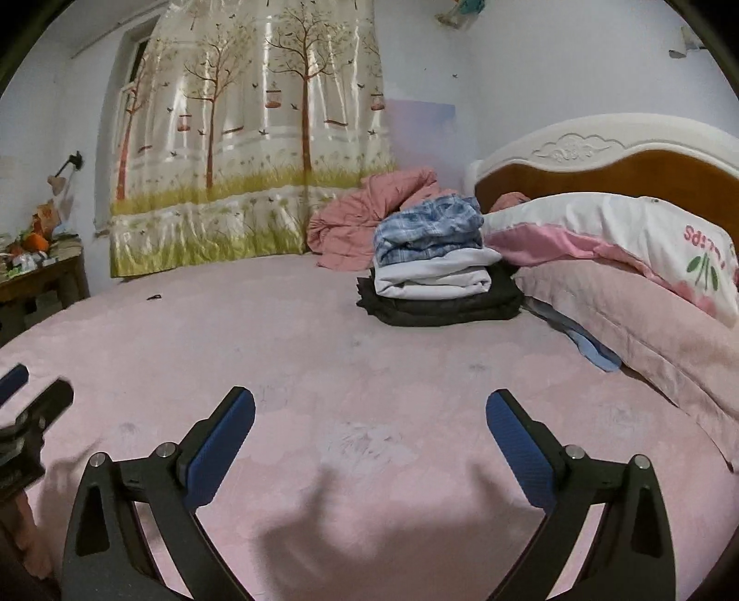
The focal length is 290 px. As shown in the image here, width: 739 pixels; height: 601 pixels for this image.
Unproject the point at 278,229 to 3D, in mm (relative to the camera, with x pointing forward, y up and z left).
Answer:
(1257, 371, 424)

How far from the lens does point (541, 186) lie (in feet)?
2.74

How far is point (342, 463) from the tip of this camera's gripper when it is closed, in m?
0.11

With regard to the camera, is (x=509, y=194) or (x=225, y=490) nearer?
(x=225, y=490)

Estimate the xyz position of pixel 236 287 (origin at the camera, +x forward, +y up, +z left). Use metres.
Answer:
(0.792, 0.064, 0.398)

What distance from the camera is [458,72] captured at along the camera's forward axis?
1178 millimetres

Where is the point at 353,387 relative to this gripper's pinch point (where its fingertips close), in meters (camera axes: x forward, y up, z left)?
(0.182, -0.052, 0.018)

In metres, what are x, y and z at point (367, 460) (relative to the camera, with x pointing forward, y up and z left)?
(0.201, -0.120, 0.000)

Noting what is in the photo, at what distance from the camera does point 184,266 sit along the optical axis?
122.3 cm

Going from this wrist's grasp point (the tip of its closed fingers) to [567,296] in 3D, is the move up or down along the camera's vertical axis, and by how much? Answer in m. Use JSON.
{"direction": "up", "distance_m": 0.055}

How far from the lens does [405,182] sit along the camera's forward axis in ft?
3.18

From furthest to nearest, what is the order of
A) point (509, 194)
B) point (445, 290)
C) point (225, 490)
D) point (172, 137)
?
point (172, 137) → point (509, 194) → point (445, 290) → point (225, 490)

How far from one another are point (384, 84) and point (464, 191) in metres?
0.74

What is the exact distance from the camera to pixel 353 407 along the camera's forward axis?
27.2 cm

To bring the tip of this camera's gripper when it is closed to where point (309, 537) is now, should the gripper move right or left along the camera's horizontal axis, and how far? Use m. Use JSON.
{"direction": "left", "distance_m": 0.038}

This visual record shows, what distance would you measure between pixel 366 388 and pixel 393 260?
24.6 centimetres

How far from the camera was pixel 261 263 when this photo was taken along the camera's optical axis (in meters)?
1.14

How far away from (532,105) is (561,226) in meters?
0.93

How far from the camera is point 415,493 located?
6.59 inches

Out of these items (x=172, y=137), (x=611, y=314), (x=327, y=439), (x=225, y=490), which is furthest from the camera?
(x=172, y=137)

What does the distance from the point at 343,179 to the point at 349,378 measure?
1183mm

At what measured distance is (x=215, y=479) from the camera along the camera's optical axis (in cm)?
6.8

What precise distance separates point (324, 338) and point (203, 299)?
46.4 cm

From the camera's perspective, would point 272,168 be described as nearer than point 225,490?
No

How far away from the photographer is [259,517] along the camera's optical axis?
0.14m

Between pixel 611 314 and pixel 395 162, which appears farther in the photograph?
pixel 395 162

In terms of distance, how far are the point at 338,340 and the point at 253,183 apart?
42.51 inches
